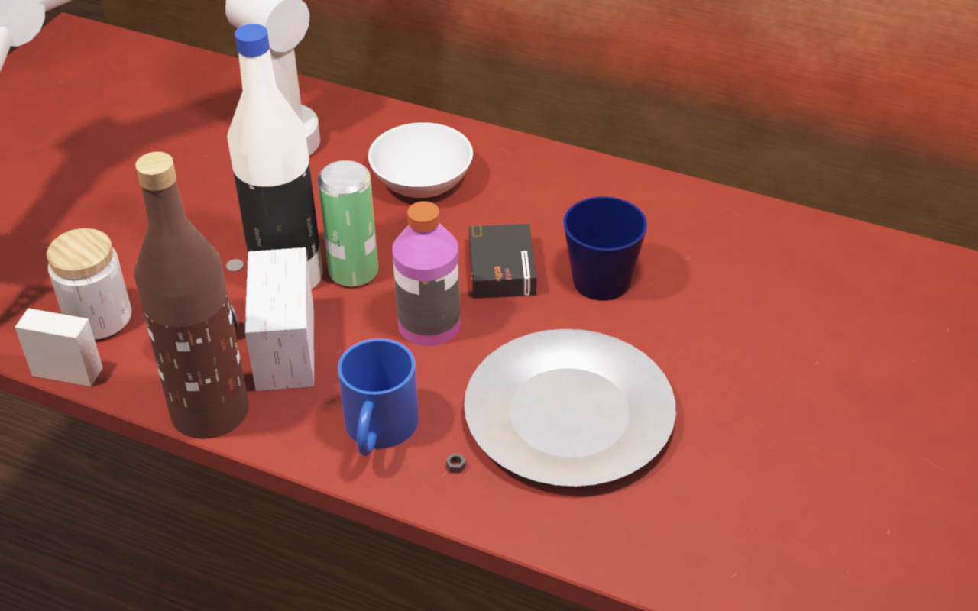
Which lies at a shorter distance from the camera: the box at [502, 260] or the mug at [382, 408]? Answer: The mug.
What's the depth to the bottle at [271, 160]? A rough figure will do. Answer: Approx. 1.3 m.
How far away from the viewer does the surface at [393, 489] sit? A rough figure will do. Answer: Approx. 1.3 m.
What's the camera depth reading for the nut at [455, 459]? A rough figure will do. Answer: Approx. 1.3 m.
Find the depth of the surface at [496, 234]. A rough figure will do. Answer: Approx. 1.5 m.
